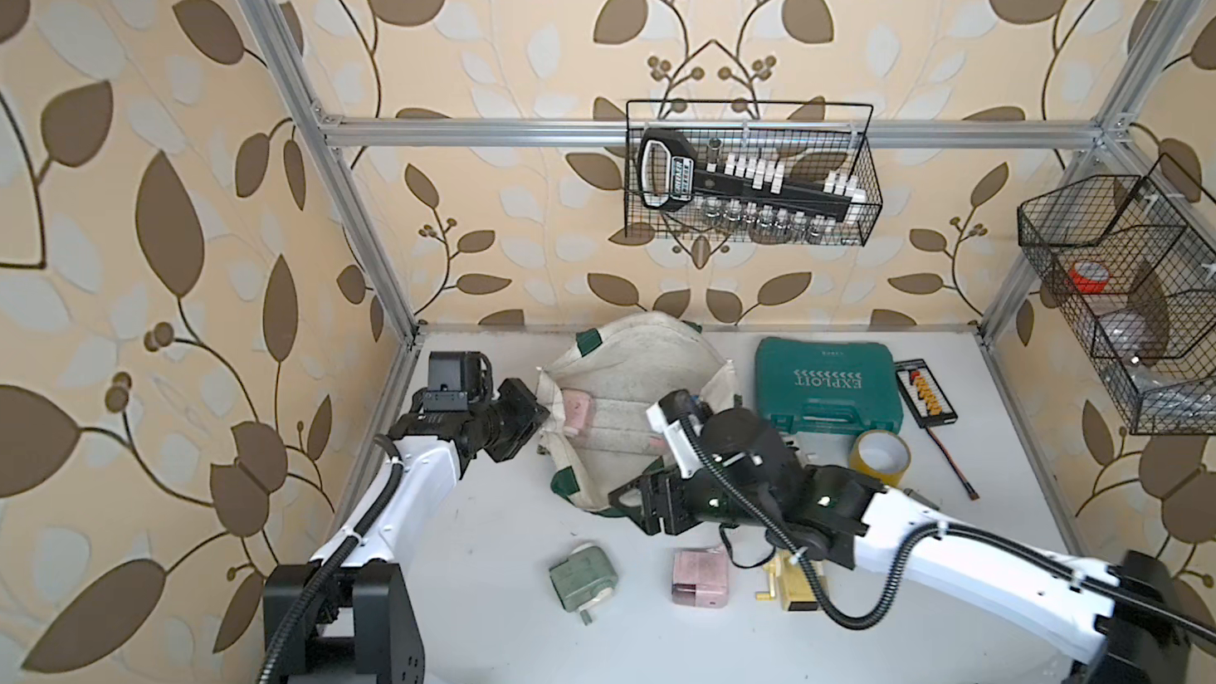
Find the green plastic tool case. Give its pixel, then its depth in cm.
(809, 387), 106.7 cm
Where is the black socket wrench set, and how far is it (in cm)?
(723, 191), 86.7 cm
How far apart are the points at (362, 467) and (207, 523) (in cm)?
33.6
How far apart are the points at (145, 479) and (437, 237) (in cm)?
59.9
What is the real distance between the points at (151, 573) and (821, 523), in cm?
71.3
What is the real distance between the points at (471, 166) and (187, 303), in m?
0.454
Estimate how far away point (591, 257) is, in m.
1.123
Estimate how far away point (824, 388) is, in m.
1.066
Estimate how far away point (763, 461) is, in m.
0.521
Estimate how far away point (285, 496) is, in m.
0.881
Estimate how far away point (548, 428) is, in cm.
86.1
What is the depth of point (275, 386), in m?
0.865
